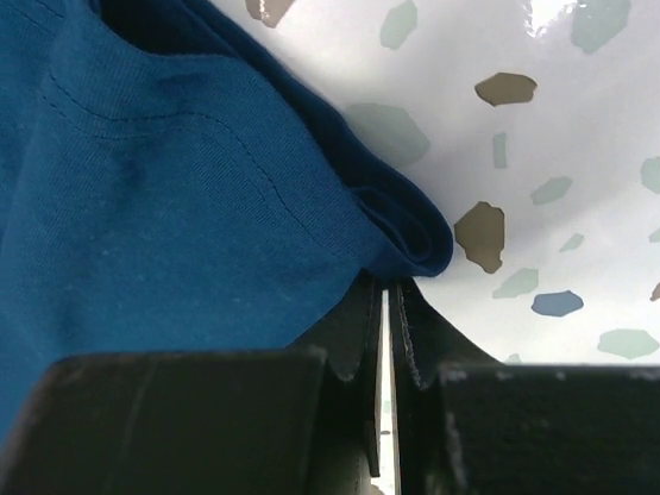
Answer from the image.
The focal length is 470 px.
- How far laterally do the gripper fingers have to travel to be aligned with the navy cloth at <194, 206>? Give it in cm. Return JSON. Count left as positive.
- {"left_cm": 5.8}
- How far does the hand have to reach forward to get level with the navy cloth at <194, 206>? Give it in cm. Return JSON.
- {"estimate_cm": 1.1}
